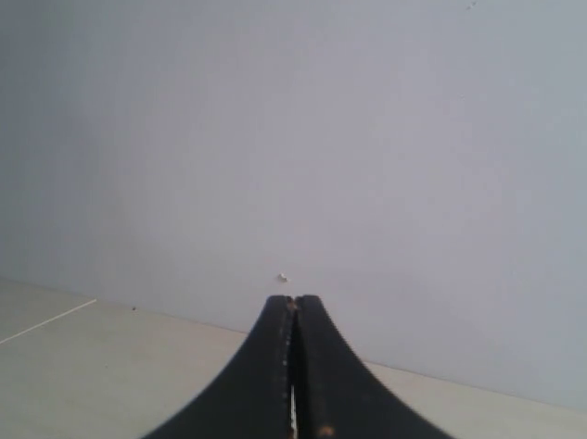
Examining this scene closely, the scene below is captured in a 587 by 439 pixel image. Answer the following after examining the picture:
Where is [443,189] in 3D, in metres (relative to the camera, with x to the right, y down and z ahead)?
(0.196, -0.040, 0.597)

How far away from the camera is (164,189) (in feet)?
2.734

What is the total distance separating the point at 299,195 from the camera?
70.3 cm

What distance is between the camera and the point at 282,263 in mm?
755

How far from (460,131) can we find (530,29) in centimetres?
13.3

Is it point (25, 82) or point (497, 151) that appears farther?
point (25, 82)

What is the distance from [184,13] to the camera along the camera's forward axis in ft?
2.330

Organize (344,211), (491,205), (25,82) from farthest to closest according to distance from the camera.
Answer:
(25,82) > (344,211) > (491,205)

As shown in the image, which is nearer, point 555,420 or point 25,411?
point 555,420

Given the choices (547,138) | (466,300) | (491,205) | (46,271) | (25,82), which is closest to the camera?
(547,138)

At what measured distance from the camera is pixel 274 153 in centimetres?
70.2

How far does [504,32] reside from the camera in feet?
1.693

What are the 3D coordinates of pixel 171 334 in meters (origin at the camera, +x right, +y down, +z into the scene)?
(-0.223, 0.210, 0.847)

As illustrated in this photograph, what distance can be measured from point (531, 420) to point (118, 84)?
0.819 meters

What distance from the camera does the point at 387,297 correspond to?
0.681 m

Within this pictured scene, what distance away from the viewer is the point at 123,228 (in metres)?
0.912

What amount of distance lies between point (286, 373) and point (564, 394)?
65.4 cm

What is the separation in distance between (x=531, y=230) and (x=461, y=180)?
0.332 feet

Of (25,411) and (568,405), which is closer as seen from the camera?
(568,405)

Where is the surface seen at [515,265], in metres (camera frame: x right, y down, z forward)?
(0.279, 0.057, 0.584)

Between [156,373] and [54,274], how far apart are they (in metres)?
0.486

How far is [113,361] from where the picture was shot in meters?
0.770

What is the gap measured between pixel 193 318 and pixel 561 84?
70.8 centimetres
